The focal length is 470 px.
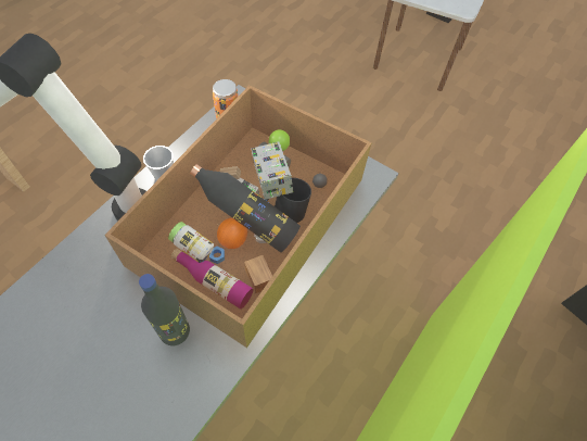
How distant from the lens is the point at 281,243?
3.935ft

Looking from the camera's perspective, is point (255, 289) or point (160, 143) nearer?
point (255, 289)

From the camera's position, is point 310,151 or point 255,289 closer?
point 255,289

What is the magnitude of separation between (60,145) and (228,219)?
1.55 metres

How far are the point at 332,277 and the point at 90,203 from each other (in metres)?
1.17

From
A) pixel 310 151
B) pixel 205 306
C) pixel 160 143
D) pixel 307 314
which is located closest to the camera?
pixel 205 306

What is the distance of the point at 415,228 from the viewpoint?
2166mm

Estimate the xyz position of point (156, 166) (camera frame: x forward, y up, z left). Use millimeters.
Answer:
(1397, 161, 410)

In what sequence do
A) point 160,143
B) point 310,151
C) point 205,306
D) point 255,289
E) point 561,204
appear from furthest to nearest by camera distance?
point 160,143
point 310,151
point 255,289
point 205,306
point 561,204

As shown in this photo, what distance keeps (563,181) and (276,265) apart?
687mm

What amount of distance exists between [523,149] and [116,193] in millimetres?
2065

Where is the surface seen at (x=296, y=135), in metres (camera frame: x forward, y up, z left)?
(1.410, 0.255, -0.009)

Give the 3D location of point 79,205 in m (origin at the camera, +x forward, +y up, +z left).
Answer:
(2.161, 0.068, 0.998)

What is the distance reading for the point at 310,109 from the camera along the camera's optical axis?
99.53 inches

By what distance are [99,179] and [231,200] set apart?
32.9cm

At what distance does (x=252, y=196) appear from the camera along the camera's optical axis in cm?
119.4

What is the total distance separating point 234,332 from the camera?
1.09 metres

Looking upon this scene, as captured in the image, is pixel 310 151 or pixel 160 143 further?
pixel 160 143

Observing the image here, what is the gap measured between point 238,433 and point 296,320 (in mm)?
473

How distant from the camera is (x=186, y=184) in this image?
1.30m

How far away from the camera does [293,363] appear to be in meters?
1.83

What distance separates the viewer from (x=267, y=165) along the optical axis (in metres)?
1.20

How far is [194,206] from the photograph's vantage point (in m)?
1.34
